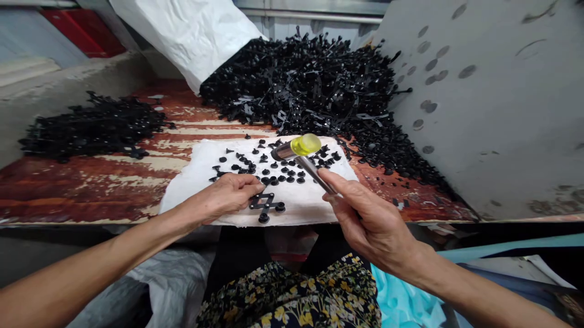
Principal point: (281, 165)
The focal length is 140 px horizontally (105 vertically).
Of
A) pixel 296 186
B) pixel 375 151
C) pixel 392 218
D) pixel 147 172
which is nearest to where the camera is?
pixel 392 218

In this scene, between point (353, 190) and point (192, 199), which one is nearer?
point (353, 190)

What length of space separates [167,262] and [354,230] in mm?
592

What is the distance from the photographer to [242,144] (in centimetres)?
33.6

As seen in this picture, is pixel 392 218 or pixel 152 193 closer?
pixel 392 218

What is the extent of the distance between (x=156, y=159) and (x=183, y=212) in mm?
273

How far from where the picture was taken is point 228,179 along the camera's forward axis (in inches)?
7.58

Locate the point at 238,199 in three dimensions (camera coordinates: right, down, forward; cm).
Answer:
(-5.3, 5.5, 17.4)

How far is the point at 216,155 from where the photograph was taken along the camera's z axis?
0.311 meters

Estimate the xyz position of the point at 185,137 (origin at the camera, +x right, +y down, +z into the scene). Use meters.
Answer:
(-0.258, -0.099, 0.380)

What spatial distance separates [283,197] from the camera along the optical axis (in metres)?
0.248

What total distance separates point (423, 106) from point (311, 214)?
0.430 meters

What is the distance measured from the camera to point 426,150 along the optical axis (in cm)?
33.5

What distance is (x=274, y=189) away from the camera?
260mm

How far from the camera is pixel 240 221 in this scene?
0.225m

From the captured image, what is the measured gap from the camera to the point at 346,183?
138 mm

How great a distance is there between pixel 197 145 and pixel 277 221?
291 mm

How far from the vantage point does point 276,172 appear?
283 mm

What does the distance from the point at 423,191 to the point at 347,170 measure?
0.532 ft

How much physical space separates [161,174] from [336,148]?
391 millimetres

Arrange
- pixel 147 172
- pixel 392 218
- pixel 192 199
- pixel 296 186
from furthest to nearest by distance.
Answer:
pixel 147 172 > pixel 296 186 > pixel 192 199 > pixel 392 218

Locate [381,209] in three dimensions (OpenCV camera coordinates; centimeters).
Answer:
(8.9, 5.2, 12.6)

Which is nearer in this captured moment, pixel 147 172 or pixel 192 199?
pixel 192 199
